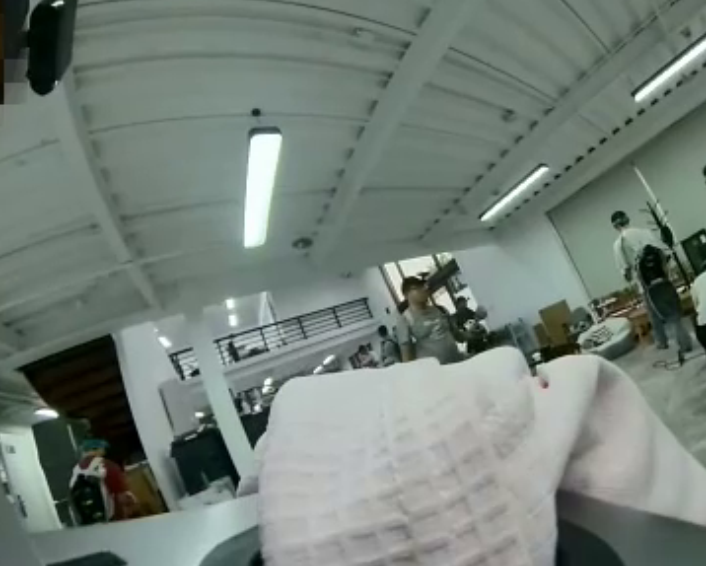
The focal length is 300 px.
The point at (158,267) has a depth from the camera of 2.86 m.
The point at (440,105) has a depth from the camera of 2.24 m.
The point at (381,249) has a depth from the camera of 4.28 m.
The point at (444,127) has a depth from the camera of 2.50 m.
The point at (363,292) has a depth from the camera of 5.44 m.
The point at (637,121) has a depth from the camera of 2.72 m.
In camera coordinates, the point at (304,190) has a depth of 2.76 m.
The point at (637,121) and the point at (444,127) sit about 3.09 m from each other.
